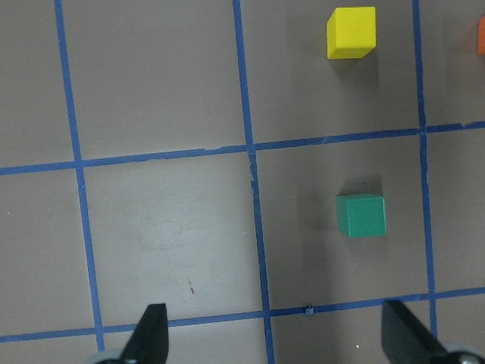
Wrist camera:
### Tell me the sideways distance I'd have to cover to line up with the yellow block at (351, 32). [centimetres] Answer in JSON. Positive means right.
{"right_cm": 11.5}

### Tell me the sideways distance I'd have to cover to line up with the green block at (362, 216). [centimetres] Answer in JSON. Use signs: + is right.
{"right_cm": 13.5}

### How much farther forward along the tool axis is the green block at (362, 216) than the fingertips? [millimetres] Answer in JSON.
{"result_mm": 285}

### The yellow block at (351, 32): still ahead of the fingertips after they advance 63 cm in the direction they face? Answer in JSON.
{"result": false}

